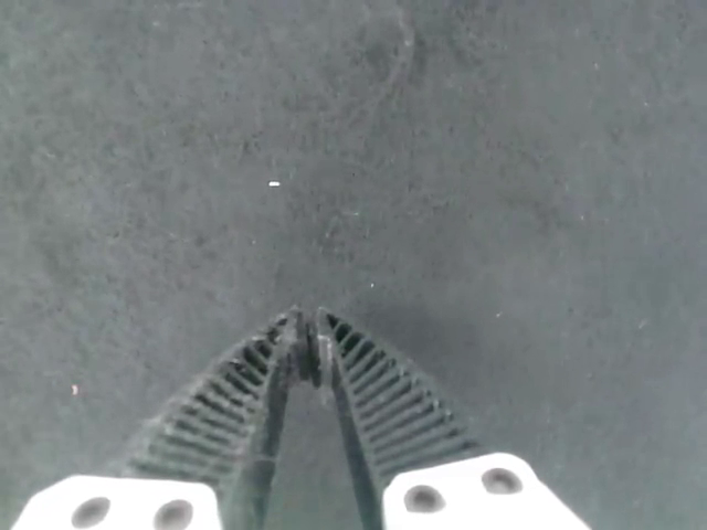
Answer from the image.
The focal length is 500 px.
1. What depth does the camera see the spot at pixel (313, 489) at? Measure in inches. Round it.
about 6 inches
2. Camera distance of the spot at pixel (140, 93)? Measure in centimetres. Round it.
about 13 centimetres
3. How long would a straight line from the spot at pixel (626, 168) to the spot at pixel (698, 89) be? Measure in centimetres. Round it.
about 4 centimetres
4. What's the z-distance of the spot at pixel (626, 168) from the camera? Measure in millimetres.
about 158 millimetres
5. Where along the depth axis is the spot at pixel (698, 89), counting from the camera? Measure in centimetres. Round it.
about 16 centimetres
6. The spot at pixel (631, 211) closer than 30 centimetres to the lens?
yes
